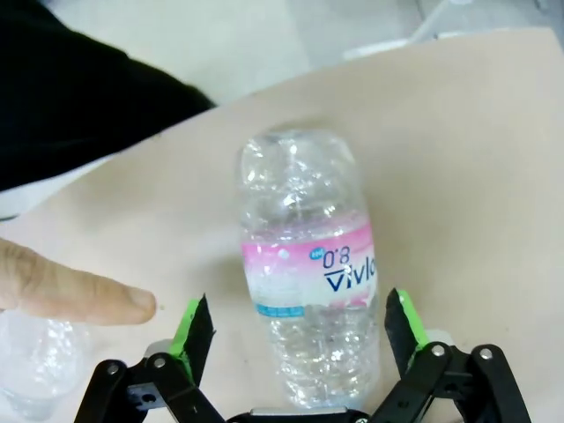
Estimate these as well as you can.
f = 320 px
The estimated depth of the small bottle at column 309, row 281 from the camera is 12 cm.
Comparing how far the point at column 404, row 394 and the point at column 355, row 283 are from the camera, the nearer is the point at column 404, row 394.
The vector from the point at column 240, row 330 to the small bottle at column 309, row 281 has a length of 8 cm.
